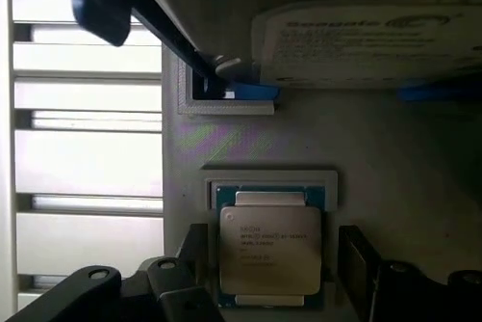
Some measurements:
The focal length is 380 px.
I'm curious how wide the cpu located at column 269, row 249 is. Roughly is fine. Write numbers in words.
Four centimetres.
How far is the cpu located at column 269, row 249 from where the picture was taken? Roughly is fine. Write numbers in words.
Fifteen centimetres.
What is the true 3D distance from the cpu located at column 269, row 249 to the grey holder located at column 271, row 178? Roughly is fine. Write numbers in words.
Three centimetres.
